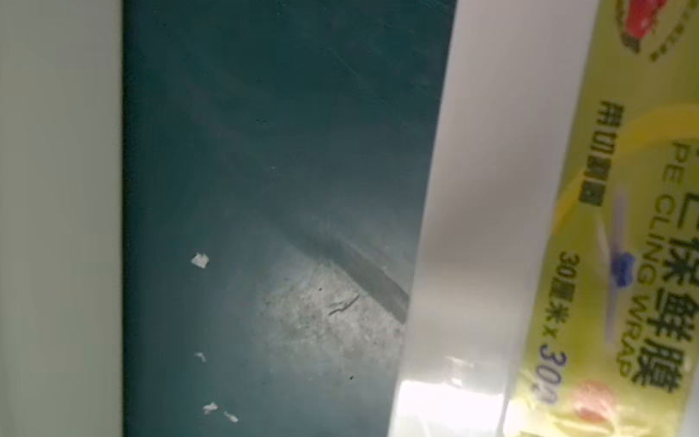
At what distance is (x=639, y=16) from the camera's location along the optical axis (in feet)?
0.276

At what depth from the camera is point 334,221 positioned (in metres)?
0.204

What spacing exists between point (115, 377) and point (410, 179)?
0.446 feet

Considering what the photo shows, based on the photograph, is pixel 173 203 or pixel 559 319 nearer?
pixel 559 319

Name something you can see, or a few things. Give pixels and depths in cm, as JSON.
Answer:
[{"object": "closed dispenser", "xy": [671, 221], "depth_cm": 9.2}]

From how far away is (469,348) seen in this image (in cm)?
11.1

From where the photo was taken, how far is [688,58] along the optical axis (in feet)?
0.274

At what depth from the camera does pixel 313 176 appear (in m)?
0.202

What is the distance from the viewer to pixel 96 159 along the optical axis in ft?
0.690

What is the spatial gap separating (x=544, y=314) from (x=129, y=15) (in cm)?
17.3

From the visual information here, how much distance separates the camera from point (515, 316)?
10.6 cm

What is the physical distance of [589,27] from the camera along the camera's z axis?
8.7 cm

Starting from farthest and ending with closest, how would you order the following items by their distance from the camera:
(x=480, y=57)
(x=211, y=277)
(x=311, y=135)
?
(x=211, y=277)
(x=311, y=135)
(x=480, y=57)

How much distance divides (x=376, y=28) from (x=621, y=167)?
0.107 m

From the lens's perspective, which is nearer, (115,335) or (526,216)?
(526,216)

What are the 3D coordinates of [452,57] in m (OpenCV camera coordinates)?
(0.018, -0.026, 0.097)

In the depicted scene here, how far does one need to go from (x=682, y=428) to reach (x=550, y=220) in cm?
4.5

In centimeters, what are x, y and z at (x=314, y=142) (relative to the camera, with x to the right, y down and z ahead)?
(-0.9, -2.5, 19.9)
